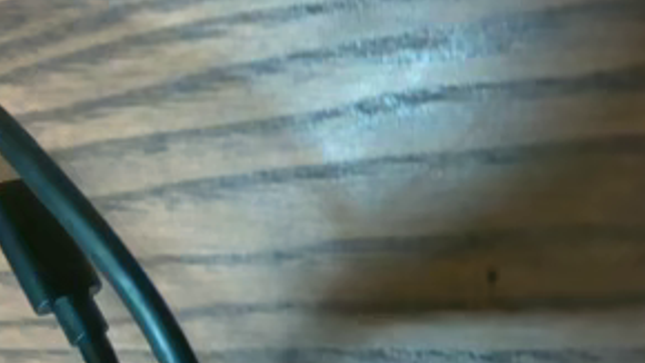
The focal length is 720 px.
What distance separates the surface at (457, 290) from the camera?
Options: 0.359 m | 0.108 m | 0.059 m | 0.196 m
0.108 m
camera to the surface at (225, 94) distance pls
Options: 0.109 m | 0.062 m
0.109 m
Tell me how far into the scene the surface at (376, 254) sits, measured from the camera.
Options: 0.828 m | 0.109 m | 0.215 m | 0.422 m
0.109 m
